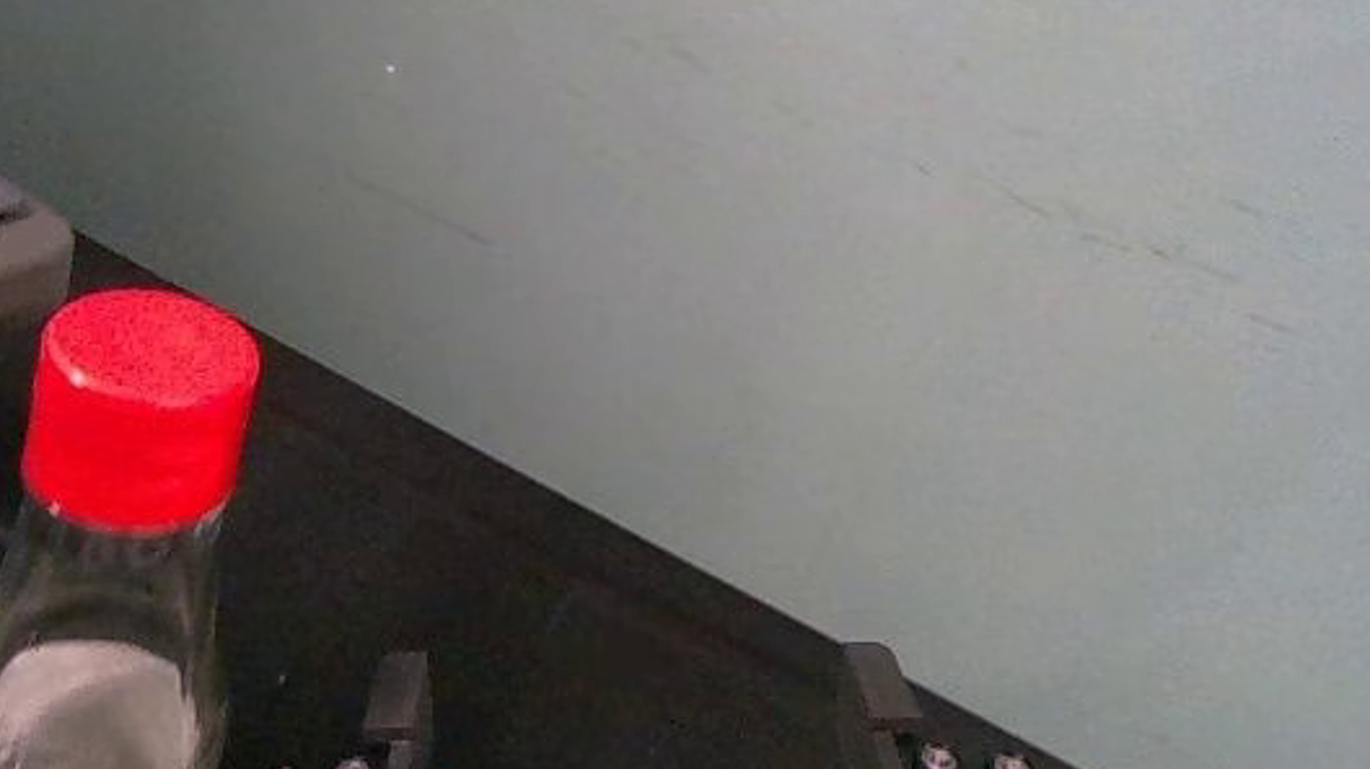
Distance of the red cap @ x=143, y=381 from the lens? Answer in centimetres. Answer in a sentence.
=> The red cap @ x=143, y=381 has a depth from the camera of 13.2cm.
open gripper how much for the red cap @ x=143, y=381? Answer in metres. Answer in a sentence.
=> A gripper closing on the red cap @ x=143, y=381 needs an opening of about 0.027m.
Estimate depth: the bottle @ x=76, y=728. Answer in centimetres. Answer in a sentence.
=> From where the picture was taken, the bottle @ x=76, y=728 is about 15.4cm away.
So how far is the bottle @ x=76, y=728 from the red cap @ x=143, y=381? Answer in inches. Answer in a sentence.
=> The 3D distance between the bottle @ x=76, y=728 and the red cap @ x=143, y=381 comes to 2.4in.
